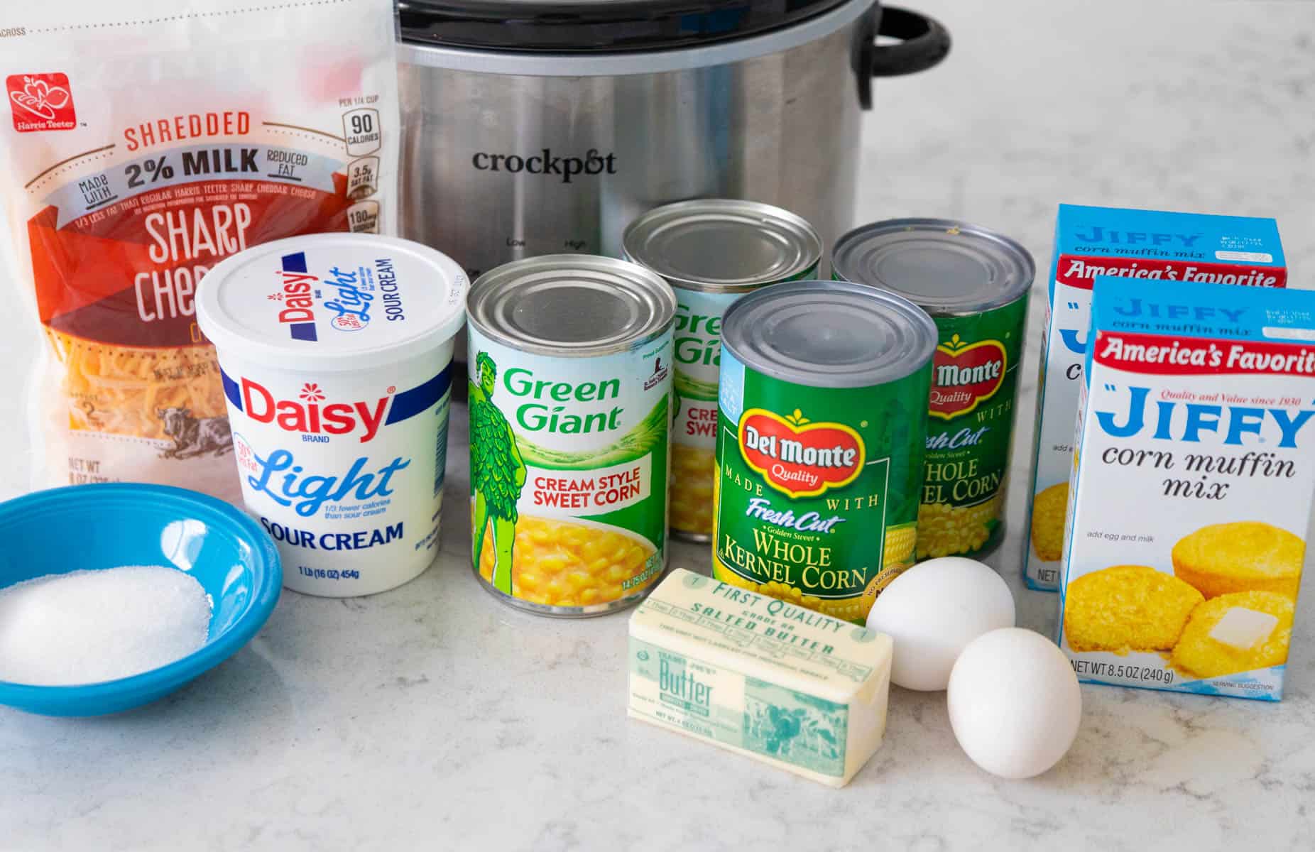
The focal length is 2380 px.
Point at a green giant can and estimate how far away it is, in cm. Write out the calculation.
Position in the image: (569, 432)
Endpoints: (567, 615), (572, 255)
Size in the image = √((572 − 567)² + (615 − 255)²) = 360 px
True size ≈ 13.1 cm
Distance = focal length × true size ÷ size in the image = 2380 × 13.1 ÷ 360 = 86.6 cm
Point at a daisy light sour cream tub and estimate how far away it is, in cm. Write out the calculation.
Position in the image: (338, 400)
Endpoints: (322, 234), (356, 594)
Size in the image = √((356 − 322)² + (594 − 234)²) = 362 px
True size ≈ 13.3 cm
Distance = focal length × true size ÷ size in the image = 2380 × 13.3 ÷ 362 = 87.4 cm
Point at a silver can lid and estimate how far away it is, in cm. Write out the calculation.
Position in the image: (830, 334)
Endpoints: (722, 329), (935, 339)
Size in the image = √((935 − 722)² + (339 − 329)²) = 213 px
True size ≈ 7.6 cm
Distance = focal length × true size ÷ size in the image = 2380 × 7.6 ÷ 213 = 84.9 cm
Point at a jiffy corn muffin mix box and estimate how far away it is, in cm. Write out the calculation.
Position in the image: (1073, 312)
Endpoints: (1023, 575), (1183, 214)
Size in the image = √((1183 − 1023)² + (575 − 214)²) = 395 px
True size ≈ 14.3 cm
Distance = focal length × true size ÷ size in the image = 2380 × 14.3 ÷ 395 = 86.2 cm
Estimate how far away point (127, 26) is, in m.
0.872
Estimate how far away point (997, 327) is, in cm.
86.6
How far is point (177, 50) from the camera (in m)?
0.882
